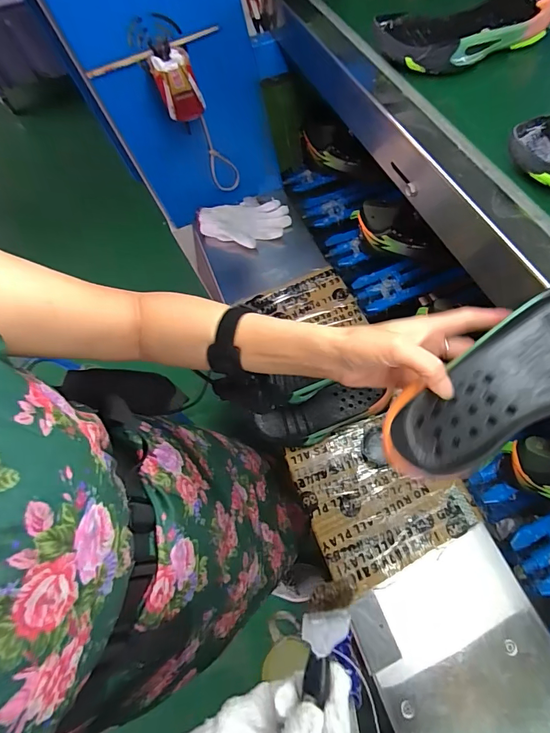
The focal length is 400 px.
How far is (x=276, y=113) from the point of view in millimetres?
851

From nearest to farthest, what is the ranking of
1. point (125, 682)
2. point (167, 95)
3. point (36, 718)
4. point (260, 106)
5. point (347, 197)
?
point (36, 718) → point (125, 682) → point (167, 95) → point (260, 106) → point (347, 197)

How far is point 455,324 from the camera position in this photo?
1.058 feet

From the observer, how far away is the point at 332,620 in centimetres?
28.0

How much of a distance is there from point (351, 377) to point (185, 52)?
2.169ft

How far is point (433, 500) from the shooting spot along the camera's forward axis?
1.912 feet

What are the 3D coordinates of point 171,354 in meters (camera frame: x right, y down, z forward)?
(-0.096, -0.013, 0.420)

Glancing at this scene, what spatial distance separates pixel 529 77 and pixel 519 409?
1.614 feet

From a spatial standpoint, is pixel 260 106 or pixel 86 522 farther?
pixel 260 106

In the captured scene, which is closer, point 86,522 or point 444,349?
point 86,522

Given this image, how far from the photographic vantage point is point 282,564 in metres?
0.68

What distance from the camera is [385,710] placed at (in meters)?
0.50

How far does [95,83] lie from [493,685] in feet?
3.55

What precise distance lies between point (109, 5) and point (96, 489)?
1.22 meters

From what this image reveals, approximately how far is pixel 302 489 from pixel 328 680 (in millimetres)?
355

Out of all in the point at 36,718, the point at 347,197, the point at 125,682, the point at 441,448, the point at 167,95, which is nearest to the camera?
the point at 36,718

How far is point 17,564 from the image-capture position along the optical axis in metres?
0.22

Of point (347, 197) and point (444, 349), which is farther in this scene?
point (347, 197)

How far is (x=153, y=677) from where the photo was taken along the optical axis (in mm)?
426

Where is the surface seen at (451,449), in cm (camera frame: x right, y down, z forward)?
(14.6, 6.7, 30.3)

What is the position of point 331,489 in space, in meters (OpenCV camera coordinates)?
(0.099, 0.194, 0.628)

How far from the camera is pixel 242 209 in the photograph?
93.3 centimetres

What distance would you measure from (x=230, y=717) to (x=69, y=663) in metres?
0.14
